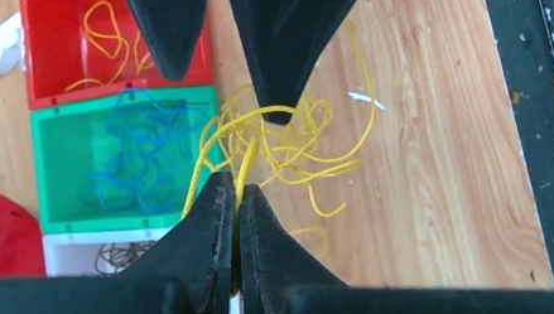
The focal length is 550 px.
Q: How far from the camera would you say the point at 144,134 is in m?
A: Looks like 0.559 m.
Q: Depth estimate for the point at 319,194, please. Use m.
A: About 0.500 m from the camera.
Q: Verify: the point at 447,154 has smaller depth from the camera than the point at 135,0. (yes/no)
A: No
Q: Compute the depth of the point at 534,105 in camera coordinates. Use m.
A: I'd say 0.441 m.
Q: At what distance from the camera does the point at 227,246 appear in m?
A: About 0.101 m.
